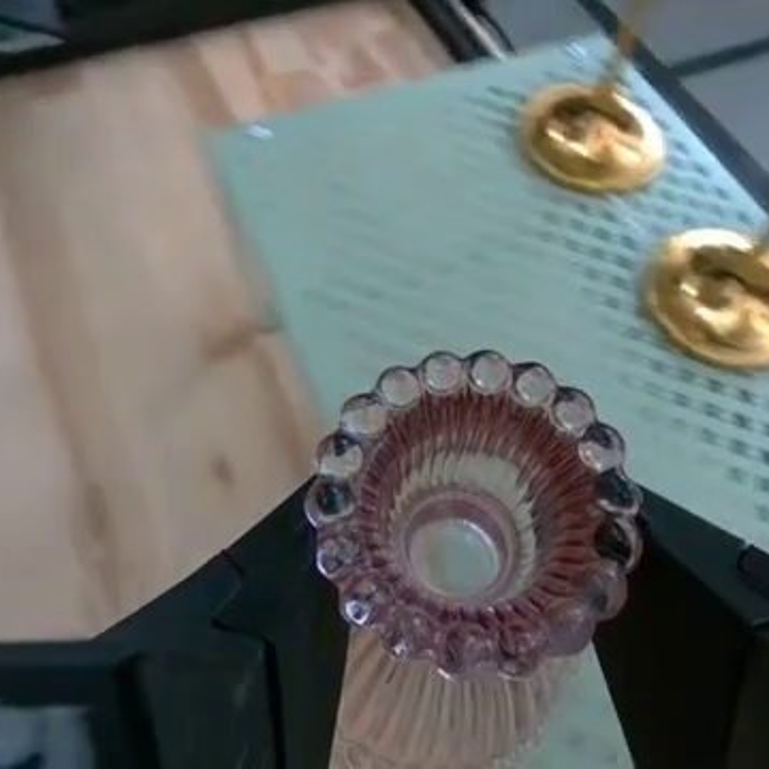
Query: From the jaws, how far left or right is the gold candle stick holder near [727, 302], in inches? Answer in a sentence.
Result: Measured sideways from the fingers, the position of the gold candle stick holder near [727, 302] is 4.3 inches right.
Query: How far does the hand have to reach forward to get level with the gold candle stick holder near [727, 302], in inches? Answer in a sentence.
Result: Only counting the approach direction, the gold candle stick holder near [727, 302] is forward of the fingertip plane by 6.3 inches.
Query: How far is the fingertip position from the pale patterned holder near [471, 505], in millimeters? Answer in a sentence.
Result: The gap between the jaw tips and the pale patterned holder near [471, 505] is about 21 millimeters.
